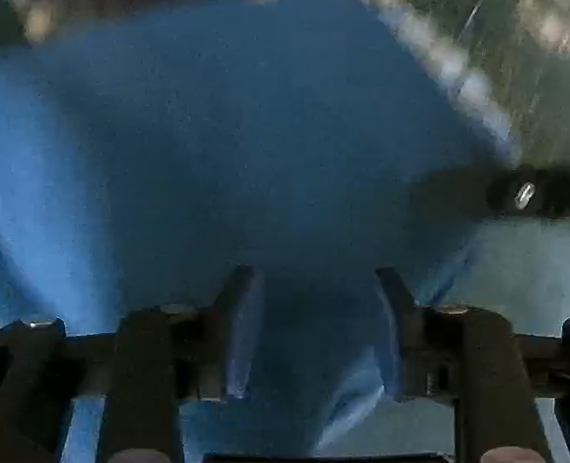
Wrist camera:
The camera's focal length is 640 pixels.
For the point at (14, 38) and the point at (555, 347), which is farther from the camera?
Answer: For the point at (14, 38) versus the point at (555, 347), the deeper object is the point at (14, 38).
For the point at (541, 51) and the point at (200, 358), which is farther from the camera?
Answer: For the point at (541, 51) versus the point at (200, 358), the deeper object is the point at (541, 51).
For the point at (421, 329) and the point at (480, 431), which is farther from the camera?
Answer: For the point at (421, 329) versus the point at (480, 431), the deeper object is the point at (421, 329).
How far is the point at (530, 310) from where the picture was taken? (Unit: cm) Roughly is fine.
Answer: The camera depth at the point at (530, 310) is 44 cm.
Say how far the point at (421, 329) is from the point at (14, 38). (Unit: cm) Roughly is fine.
Answer: In the real scene, the point at (421, 329) and the point at (14, 38) are separated by 29 cm, point to point.
